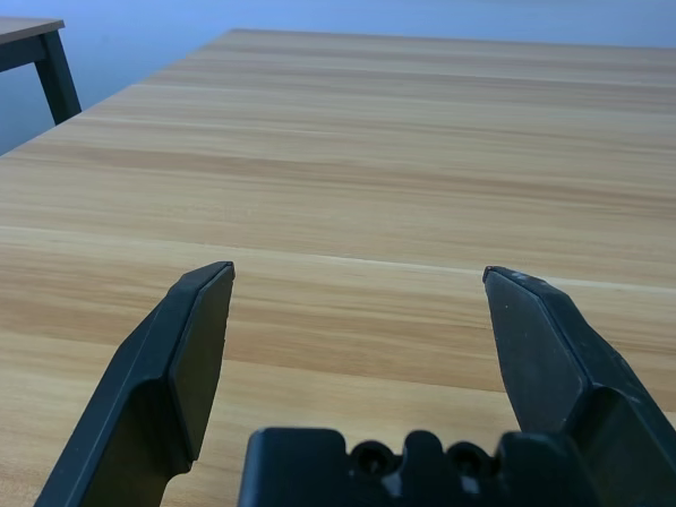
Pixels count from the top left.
Question: Depth to the surface at (302, 384), please.
Answer: 0.193m.

Question: depth of the surface at (54, 160)
Answer: 0.381m.

Question: The surface at (359, 367) nearer to the lens than the surface at (26, 480)? Yes or no?
Answer: No.

Question: What is the distance between the camera and the surface at (542, 24)?
Answer: 0.925m.

Question: How far does the surface at (37, 304) lie from the point of view of this shot?
Answer: 0.227m.

Question: How far is the surface at (516, 117) from where the picture was taken?
Answer: 0.504m.

Question: The surface at (37, 304) from the surface at (26, 480), distance?
Answer: 0.103m.

